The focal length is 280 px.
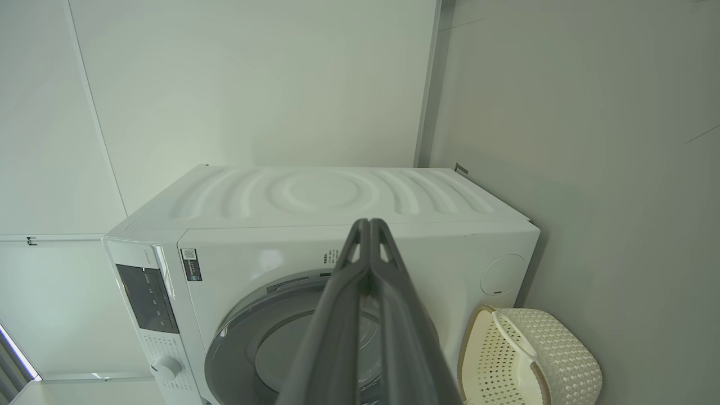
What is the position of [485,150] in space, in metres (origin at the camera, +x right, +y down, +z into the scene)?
(0.329, -0.198, 0.723)

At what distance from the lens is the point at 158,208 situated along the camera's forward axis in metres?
0.553

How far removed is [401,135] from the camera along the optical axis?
102.2cm

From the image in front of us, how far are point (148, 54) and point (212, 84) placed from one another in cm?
19.5

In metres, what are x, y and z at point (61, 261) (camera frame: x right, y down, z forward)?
(-1.121, 0.132, 0.995)

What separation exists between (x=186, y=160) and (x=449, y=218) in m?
0.890

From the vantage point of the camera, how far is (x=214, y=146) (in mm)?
941

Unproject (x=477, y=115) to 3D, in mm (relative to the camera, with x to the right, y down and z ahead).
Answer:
(324, -305, 761)

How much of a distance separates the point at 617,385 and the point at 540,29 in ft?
2.150

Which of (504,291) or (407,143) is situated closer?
(504,291)

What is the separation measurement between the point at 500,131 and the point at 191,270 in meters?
0.727

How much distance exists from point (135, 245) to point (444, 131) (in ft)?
2.966

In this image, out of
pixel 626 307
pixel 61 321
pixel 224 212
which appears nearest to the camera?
pixel 626 307

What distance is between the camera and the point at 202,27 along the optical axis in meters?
0.812

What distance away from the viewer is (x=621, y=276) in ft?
1.300

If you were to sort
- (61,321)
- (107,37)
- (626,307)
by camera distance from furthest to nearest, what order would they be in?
(61,321)
(107,37)
(626,307)

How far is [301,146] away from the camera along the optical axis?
982 millimetres

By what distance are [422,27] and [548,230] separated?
77.5cm

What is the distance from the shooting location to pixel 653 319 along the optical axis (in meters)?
0.351

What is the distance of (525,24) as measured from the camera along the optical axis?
0.588 meters

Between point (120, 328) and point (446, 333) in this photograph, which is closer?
point (446, 333)

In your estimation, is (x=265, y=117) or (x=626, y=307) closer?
(x=626, y=307)

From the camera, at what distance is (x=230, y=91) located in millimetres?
887
